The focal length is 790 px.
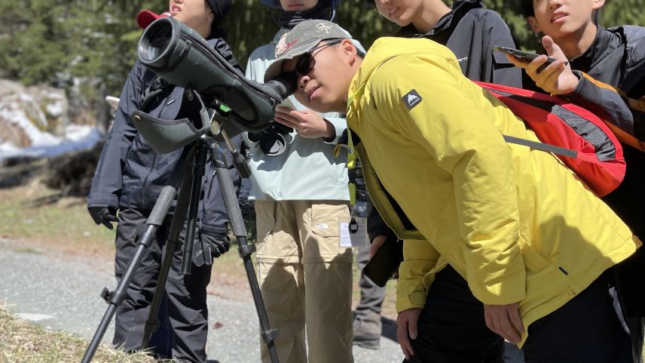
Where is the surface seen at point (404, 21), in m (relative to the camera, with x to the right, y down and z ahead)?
(0.31, -0.61, 3.00)

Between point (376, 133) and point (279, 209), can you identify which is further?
point (279, 209)

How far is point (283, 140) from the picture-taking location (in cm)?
361

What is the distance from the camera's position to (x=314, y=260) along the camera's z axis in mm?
3564

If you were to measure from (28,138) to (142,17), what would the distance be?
63.8 ft

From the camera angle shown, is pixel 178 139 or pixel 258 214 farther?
pixel 258 214

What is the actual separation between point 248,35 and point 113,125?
163 inches

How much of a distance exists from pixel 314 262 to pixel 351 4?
14.2ft

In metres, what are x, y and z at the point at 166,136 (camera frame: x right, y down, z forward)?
(-0.53, -0.15, 2.69)

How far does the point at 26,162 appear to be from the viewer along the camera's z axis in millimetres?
17453

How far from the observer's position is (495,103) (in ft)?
7.35

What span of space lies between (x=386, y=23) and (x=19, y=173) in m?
10.9

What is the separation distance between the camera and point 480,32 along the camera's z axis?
2.96 meters

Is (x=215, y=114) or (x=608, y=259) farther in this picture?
(x=215, y=114)

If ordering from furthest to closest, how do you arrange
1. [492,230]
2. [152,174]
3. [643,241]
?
[152,174], [643,241], [492,230]

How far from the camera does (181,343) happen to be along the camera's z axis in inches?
147

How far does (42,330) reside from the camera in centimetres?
350

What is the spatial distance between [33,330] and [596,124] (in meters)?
2.52

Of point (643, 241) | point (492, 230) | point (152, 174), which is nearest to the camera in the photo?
point (492, 230)

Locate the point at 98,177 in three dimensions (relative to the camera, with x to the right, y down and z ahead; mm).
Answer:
(-1065, -18, 3738)

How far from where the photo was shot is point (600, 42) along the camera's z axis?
2.72 meters

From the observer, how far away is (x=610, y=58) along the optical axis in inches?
106

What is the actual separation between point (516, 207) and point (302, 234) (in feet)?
5.68
